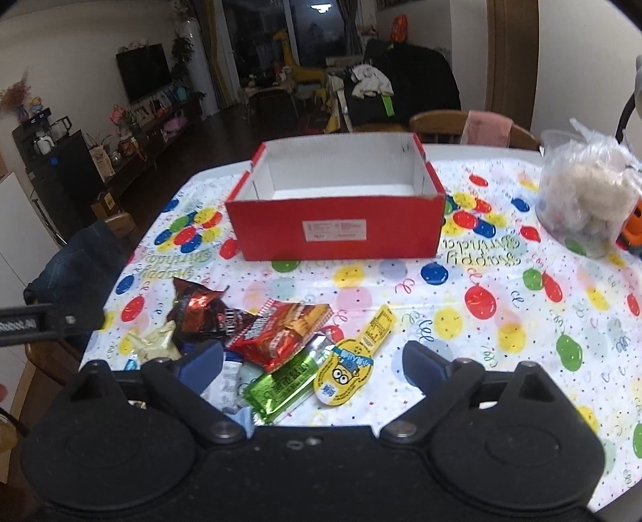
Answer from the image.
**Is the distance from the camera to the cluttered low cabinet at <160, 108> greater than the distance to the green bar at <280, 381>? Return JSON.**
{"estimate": true}

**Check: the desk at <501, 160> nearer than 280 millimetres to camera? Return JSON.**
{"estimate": false}

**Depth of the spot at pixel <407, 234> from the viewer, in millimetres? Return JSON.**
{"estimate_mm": 372}

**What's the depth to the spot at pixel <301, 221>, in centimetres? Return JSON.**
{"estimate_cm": 37.4}

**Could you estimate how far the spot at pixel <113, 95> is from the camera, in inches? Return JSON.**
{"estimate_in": 89.8}

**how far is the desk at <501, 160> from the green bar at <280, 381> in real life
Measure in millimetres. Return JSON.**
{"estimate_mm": 639}

